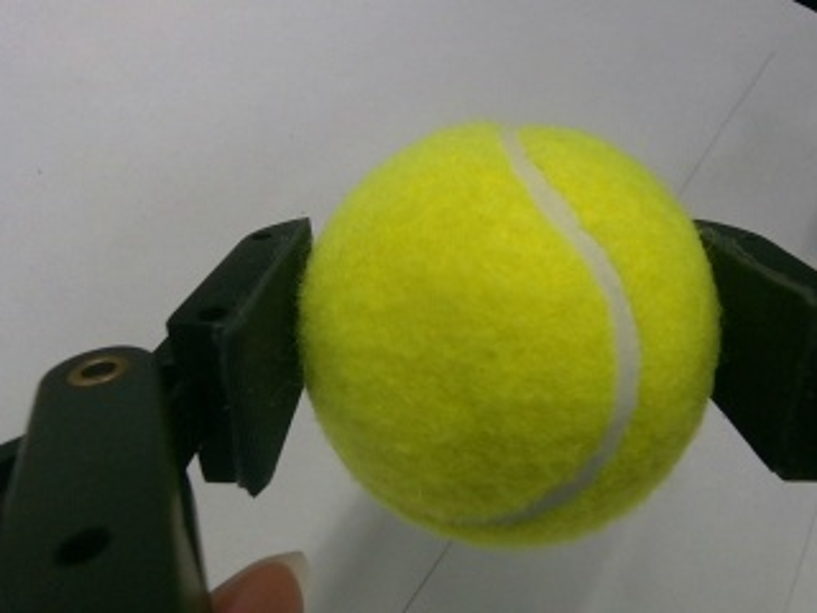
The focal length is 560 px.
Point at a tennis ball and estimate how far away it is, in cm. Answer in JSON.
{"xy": [509, 297], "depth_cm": 7.4}
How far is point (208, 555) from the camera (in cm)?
14.5
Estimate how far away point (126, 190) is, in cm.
19.4
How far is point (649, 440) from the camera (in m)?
0.080
